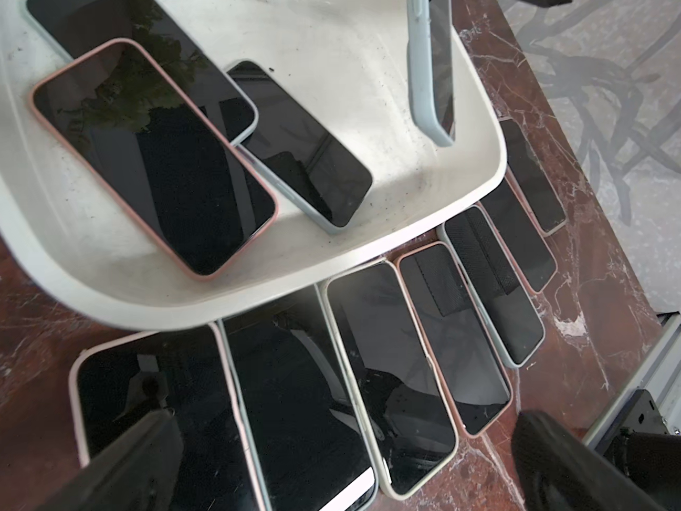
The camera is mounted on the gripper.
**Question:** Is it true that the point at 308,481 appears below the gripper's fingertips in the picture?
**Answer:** yes

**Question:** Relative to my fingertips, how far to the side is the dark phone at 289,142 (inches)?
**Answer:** left: 1.8 inches

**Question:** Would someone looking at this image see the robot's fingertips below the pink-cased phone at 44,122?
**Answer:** yes

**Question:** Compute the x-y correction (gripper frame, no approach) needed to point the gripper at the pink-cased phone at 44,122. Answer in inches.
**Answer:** left: 6.9 inches; up: 1.9 inches

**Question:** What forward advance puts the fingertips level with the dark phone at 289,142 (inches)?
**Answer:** approximately 8.8 inches

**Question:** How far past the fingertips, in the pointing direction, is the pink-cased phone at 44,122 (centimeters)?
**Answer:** approximately 14.7 centimeters

